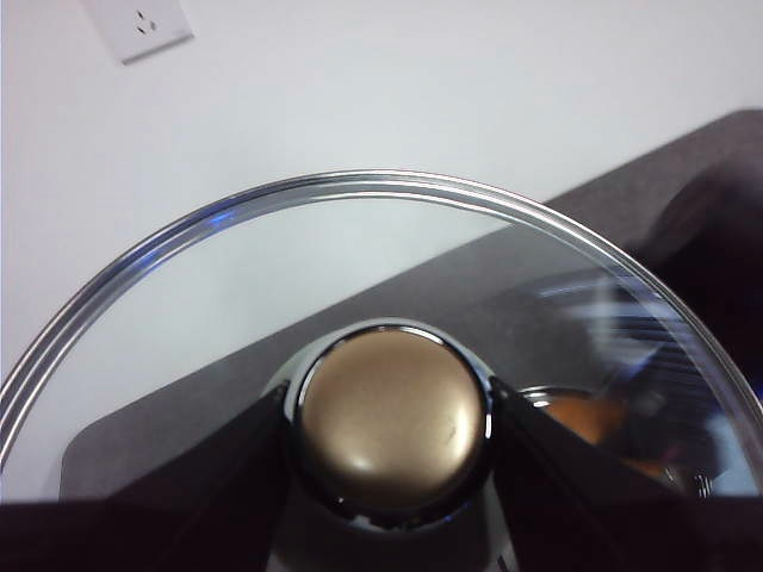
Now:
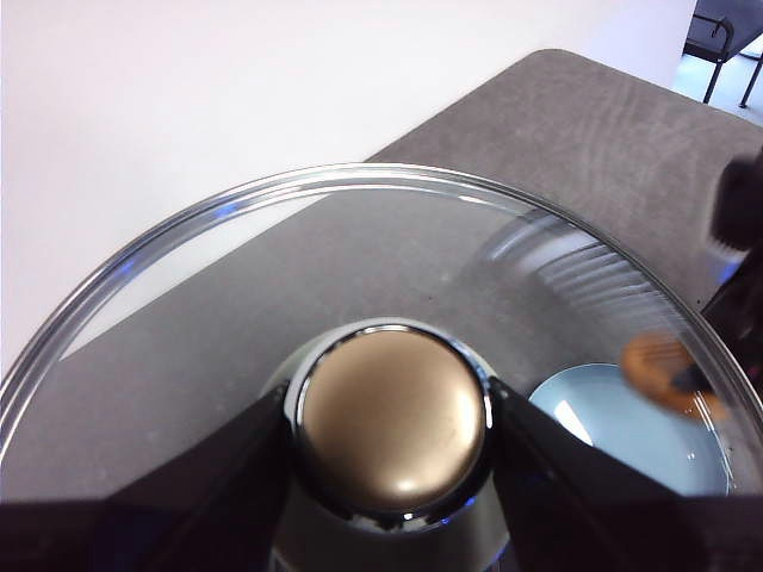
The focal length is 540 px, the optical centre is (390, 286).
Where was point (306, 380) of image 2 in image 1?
moved
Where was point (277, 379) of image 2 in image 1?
on the gripper
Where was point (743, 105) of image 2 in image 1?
out of view
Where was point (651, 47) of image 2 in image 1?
out of view
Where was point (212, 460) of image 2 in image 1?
on the gripper
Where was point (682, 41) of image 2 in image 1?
out of view
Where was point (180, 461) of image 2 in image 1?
on the gripper
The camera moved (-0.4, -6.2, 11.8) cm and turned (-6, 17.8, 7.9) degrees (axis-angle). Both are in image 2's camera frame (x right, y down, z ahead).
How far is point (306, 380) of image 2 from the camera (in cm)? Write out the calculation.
Match in image 1: it moved, so can't triangulate
Depth ≈ 11.0 cm
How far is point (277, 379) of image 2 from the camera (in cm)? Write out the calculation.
Match in image 1: it moves with the camera, so can't triangulate
Depth ≈ 13.6 cm
